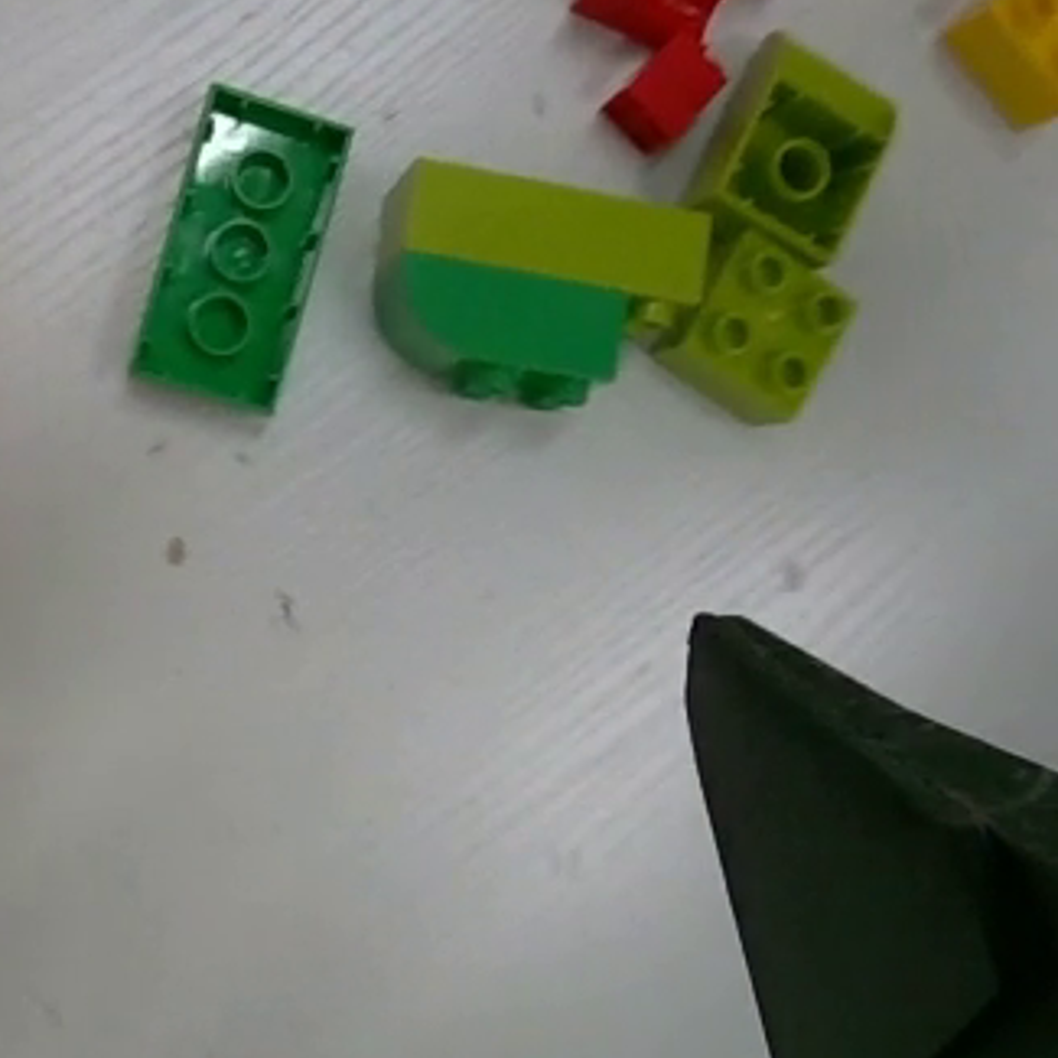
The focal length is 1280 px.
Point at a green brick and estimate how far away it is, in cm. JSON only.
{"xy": [265, 161], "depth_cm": 27.0}
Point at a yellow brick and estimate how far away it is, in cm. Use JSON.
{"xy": [1046, 34], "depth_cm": 29.1}
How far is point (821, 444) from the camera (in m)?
0.302
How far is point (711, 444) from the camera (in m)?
0.297
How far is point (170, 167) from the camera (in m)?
0.274
